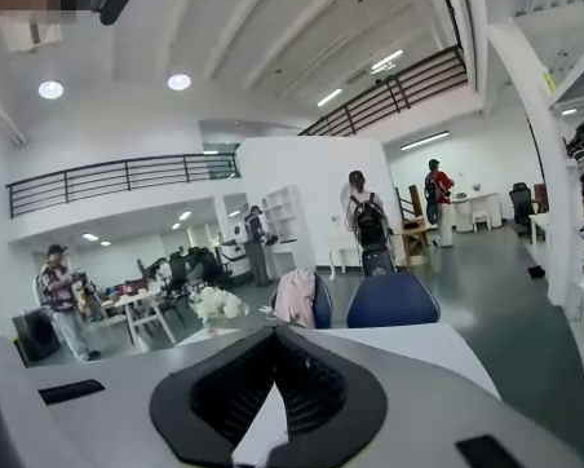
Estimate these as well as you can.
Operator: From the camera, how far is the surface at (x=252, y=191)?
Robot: 481.0 centimetres
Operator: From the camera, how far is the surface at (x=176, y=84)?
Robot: 336.8 centimetres
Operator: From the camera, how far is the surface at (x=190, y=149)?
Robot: 445.2 centimetres
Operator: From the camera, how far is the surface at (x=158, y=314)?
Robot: 210.7 centimetres
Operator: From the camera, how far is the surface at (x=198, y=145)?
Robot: 457.9 centimetres
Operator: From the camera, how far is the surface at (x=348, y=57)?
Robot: 478.5 centimetres
